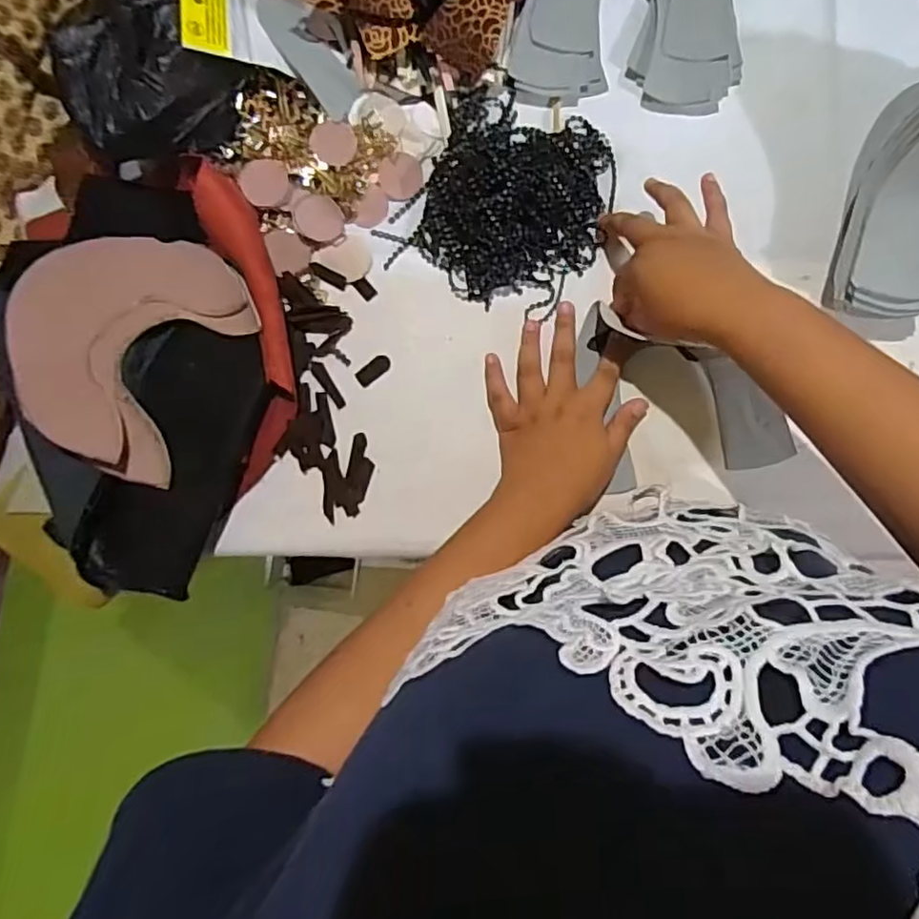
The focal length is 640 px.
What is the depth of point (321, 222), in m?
0.478
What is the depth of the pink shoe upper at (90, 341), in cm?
45.5
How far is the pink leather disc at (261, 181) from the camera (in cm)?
47.3
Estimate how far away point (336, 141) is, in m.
0.481
